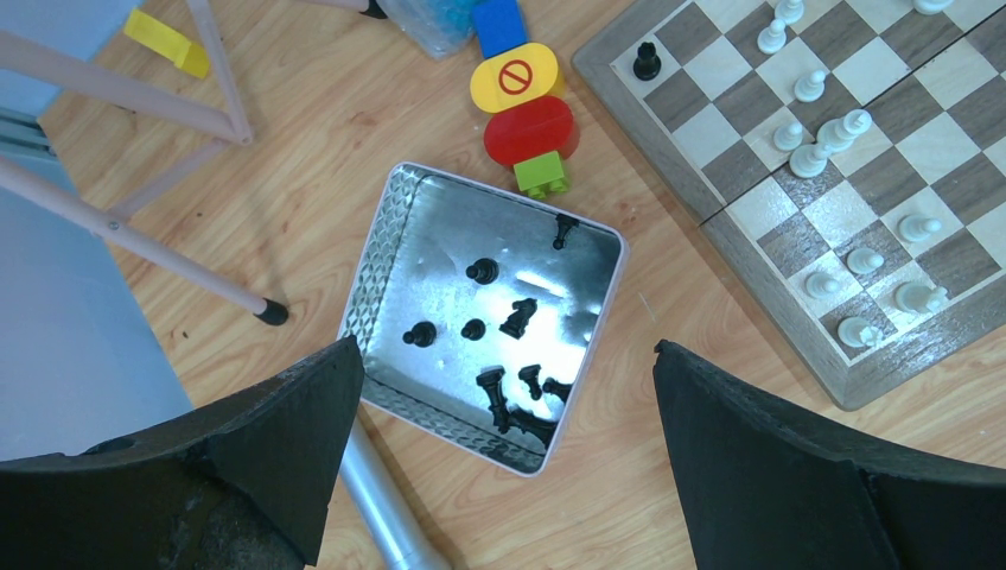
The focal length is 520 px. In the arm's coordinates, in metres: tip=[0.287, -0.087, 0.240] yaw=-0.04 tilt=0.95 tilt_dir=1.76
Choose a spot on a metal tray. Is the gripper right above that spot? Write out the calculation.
Metal tray: pixel (369, 286)
Spot straight below the gripper: (593, 325)
Gap right in the image ≈ -0.170 m
Gap up in the image ≈ 0.024 m
Image right, in the arm's axes = (cos(yaw), sin(yaw)) = (cos(-0.04), sin(-0.04)) = (0.999, -0.040)
Image up, in the arm's axes = (-sin(yaw), cos(yaw)) = (0.040, 0.999)
Move = gap right × image right + gap up × image up = -0.170 × (0.999, -0.040) + 0.024 × (0.040, 0.999) = (-0.169, 0.031) m
Goal = tip + move = (0.287, -0.087) + (-0.169, 0.031) = (0.118, -0.056) m
Distance to move = √((-0.169)² + 0.031²) = 0.172 m
Lined up (within 0.02 m)? 0.172 ≥ 0.02, so no
